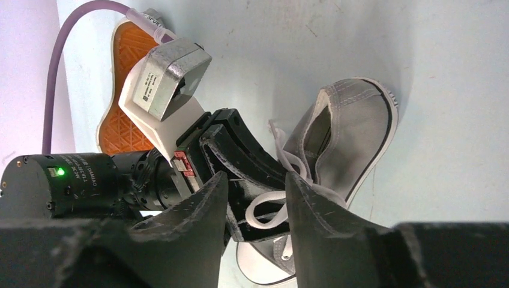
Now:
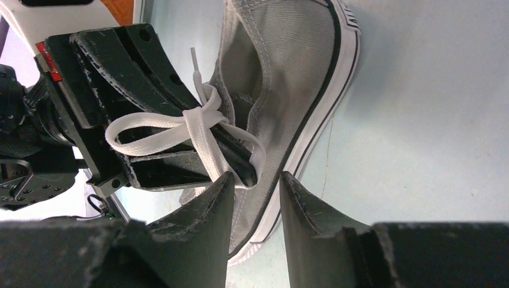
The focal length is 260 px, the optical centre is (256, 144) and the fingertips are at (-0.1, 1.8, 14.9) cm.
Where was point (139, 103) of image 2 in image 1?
[255, 182]
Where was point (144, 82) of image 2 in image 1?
[249, 162]
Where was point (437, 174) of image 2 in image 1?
[459, 197]
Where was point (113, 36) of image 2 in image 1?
[225, 132]
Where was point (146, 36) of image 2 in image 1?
[237, 121]
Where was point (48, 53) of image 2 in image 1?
[186, 158]
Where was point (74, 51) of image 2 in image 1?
[202, 151]
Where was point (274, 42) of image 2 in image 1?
[346, 123]
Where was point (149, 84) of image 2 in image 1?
[253, 163]
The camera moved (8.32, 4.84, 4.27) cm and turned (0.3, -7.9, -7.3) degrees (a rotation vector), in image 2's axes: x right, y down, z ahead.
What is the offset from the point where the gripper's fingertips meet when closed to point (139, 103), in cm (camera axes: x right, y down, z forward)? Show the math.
Same point in image 1: (255, 182)
Lens distortion: small
Corrected for the turn = (255, 182) rotated by (-0.3, 7.9, 7.3) degrees = (286, 186)
Shift in x = 286 - 139 = 147 px
Pixels from centre = 286 - 256 = 30 px
Depth = (focal length * move right - pixels from centre * move ahead) / shift = (260 * 8.32 - 30 * 4.27) / 147 = (2163.2 - 128.1) / 147 = 2035.1 / 147 = 13.8 cm
Right of the camera = (x - centre x) * depth / focal length = (139 - 256) * 13.8 / 260 = -6.2 cm
Down from the camera = (y - centre y) * depth / focal length = (103 - 144) * 13.8 / 260 = -2.2 cm
Offset = (right, down, depth) - fingertips = (-6.2, -2.2, 13.8) - (-0.1, 1.8, 14.9) = (-6.1, -4.0, -1.1) cm
Between the fingers? no
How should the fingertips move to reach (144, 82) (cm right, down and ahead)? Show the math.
Same point in image 1: (249, 162)
Lens distortion: small
Corrected for the turn = (249, 162) rotated by (-0.3, 7.9, 7.3) degrees = (283, 165)
Shift in x = 283 - 144 = 139 px
Pixels from centre = 283 - 256 = 27 px
Depth = (focal length * move right - pixels from centre * move ahead) / shift = (260 * 8.32 - 27 * 4.27) / 139 = (2163.2 - 115.29) / 139 = 2047.91 / 139 = 14.7 cm
Right of the camera = (x - centre x) * depth / focal length = (144 - 256) * 14.7 / 260 = -6.3 cm
Down from the camera = (y - centre y) * depth / focal length = (82 - 144) * 14.7 / 260 = -3.5 cm
Offset = (right, down, depth) - fingertips = (-6.3, -3.5, 14.7) - (-0.1, 1.8, 14.9) = (-6.2, -5.3, -0.2) cm
Between the fingers? no
